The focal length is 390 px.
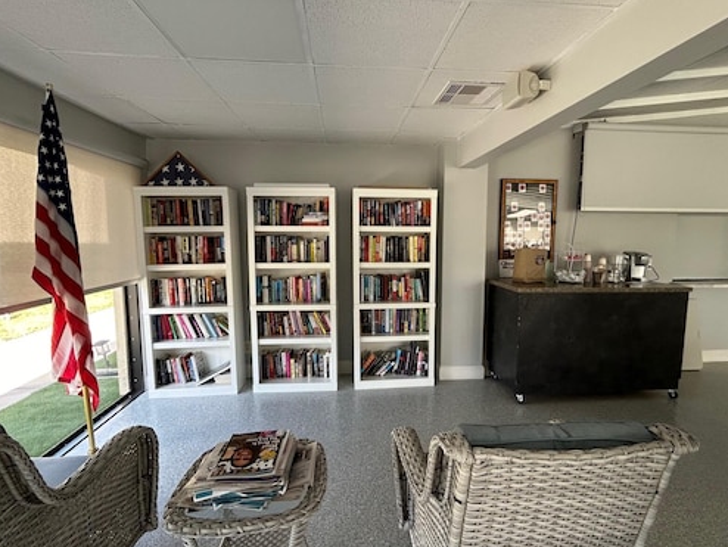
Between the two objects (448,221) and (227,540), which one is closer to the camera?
(227,540)

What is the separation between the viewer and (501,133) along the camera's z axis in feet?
8.75

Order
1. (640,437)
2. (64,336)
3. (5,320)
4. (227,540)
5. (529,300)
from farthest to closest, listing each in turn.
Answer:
1. (529,300)
2. (5,320)
3. (64,336)
4. (227,540)
5. (640,437)

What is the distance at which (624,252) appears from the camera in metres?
3.88

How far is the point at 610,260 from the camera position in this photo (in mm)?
3897

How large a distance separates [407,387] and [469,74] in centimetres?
273

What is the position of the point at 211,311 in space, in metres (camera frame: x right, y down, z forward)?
(-1.39, 0.35, 3.65)

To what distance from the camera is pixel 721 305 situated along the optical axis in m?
4.15

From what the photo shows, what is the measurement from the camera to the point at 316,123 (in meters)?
3.18

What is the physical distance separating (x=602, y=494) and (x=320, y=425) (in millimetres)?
2244

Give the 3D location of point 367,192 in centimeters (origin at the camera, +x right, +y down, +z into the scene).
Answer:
(5, -75, 358)

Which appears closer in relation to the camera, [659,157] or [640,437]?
[640,437]

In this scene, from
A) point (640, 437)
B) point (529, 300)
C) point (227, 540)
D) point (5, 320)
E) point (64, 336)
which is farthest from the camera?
point (529, 300)

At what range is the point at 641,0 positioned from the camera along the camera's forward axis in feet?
4.61

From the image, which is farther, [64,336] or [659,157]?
[659,157]

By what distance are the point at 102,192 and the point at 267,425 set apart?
7.36 ft

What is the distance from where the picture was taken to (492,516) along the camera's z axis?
107cm

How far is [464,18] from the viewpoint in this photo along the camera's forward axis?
63.5 inches

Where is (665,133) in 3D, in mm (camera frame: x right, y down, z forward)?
(2926, -1356, 3602)

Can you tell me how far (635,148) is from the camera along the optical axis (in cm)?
362

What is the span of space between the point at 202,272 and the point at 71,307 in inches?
69.3

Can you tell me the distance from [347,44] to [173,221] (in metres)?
2.50

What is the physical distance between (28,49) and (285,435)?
7.27 feet
